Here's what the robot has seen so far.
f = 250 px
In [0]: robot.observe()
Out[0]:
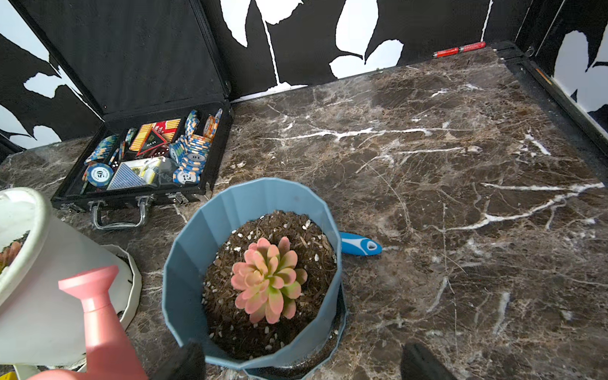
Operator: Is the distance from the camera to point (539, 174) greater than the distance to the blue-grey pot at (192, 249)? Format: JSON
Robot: {"result": true}
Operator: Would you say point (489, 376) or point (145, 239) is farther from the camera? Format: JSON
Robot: {"result": "point (145, 239)"}
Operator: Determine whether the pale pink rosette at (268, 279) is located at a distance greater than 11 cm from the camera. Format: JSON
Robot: {"result": true}
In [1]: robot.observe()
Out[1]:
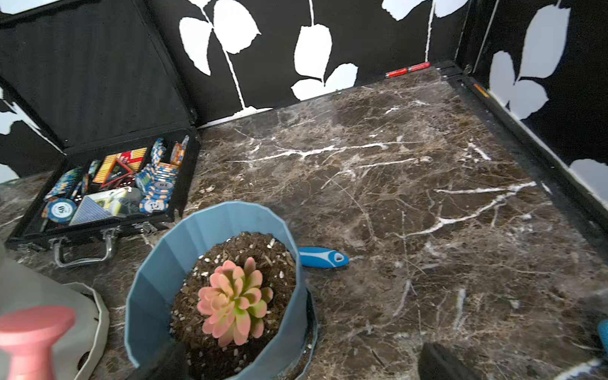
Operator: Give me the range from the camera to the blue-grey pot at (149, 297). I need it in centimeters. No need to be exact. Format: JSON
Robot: {"result_cm": 20}
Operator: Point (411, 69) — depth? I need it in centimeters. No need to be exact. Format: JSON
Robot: {"result_cm": 54}
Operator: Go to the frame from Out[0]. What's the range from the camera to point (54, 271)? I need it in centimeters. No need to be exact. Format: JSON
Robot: {"result_cm": 23}
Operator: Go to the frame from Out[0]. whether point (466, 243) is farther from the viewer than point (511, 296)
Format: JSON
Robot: {"result": true}
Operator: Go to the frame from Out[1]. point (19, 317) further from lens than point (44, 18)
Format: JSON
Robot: {"result": false}
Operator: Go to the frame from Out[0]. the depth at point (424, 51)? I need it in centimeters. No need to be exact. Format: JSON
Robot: {"result_cm": 51}
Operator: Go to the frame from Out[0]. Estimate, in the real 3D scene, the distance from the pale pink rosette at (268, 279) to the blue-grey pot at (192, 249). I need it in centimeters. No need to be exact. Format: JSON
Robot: {"result_cm": 8}
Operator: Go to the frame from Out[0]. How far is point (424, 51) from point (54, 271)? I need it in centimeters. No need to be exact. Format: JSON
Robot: {"result_cm": 63}
